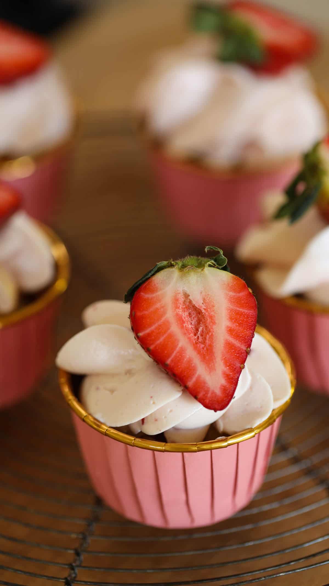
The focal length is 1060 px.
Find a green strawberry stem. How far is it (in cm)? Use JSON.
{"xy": [181, 266], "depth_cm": 28.2}
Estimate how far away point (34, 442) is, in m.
0.363
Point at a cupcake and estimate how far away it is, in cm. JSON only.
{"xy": [178, 394], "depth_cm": 28.4}
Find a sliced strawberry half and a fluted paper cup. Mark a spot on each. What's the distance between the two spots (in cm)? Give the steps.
Sliced strawberry half: pixel (195, 324), depth: about 28.3 cm
Fluted paper cup: pixel (175, 467), depth: about 29.0 cm
Difference across the image: about 4.0 cm
Depth difference = 29.0 - 28.3 = 0.7 cm
Distance = sqrt(difference across the image^2 + depth difference^2) = sqrt(4.0^2 + 0.7^2) = 4.1 cm
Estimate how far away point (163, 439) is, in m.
0.293
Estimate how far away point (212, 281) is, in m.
0.281
